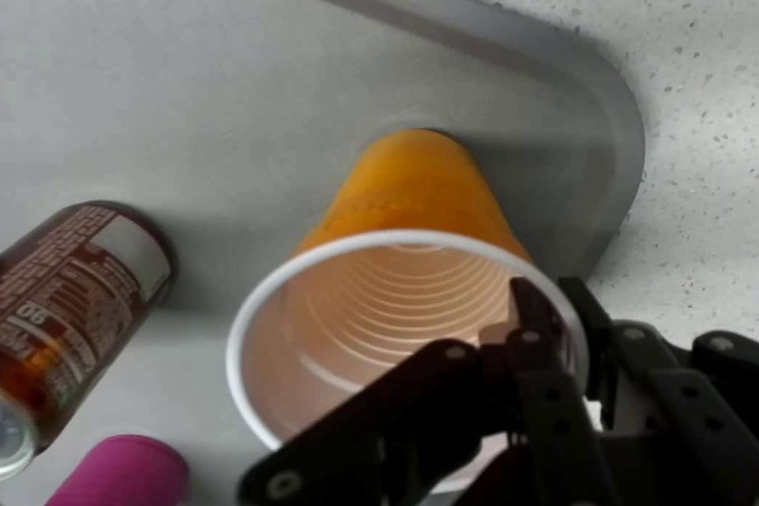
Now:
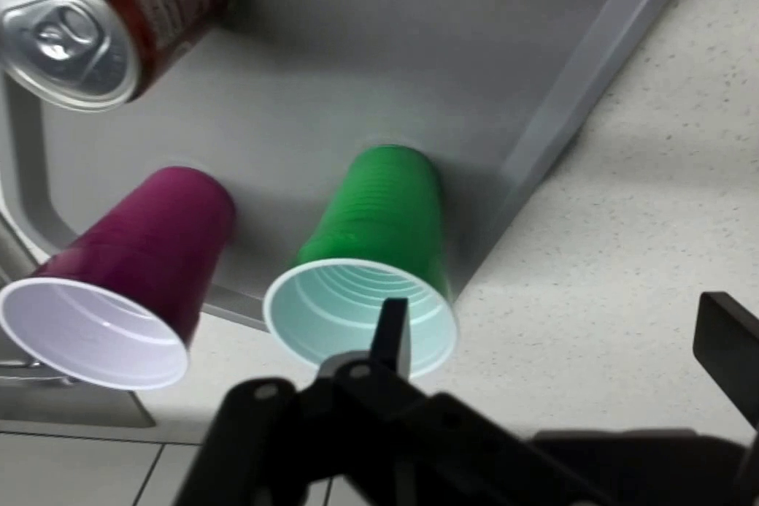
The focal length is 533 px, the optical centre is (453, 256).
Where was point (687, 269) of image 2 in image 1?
hidden
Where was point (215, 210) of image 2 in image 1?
[161, 480]
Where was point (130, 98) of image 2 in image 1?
[30, 460]
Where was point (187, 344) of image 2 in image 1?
out of view
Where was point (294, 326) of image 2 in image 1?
out of view
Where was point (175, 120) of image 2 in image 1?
[113, 391]
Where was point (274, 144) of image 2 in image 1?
[222, 401]
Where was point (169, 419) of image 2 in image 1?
out of view
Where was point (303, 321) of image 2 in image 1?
out of view
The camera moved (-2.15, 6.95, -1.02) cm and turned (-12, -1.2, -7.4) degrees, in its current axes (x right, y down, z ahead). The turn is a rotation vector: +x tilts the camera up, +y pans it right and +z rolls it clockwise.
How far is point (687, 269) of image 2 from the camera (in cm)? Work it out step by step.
In image 1: hidden, so can't triangulate
Depth ≈ 38.0 cm
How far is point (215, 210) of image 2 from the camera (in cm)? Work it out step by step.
In image 1: (161, 480)
Lens distortion: small
With the camera's turn undone = (161, 480) rotated by (12, 1.2, 7.4) degrees = (173, 321)
Shift in y = 321 − 210 = 111 px
Pixels from centre = 321 − 256 = 65 px
Depth = (focal length × move down − pixels from centre × move ahead) / shift = (533 × 6.95 − 65 × (-1.02)) / 111 = (3704.35 − (-66.3)) / 111 = 3770.65 / 111 = 34.0 cm
